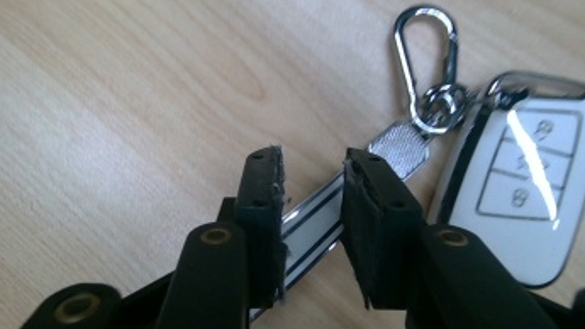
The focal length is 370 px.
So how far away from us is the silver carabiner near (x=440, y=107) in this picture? 0.123 m or so.
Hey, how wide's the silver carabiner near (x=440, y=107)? roughly 0.018 m
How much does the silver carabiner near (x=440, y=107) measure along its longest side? Looks like 0.046 m.
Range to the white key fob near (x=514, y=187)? Approximately 0.109 m.
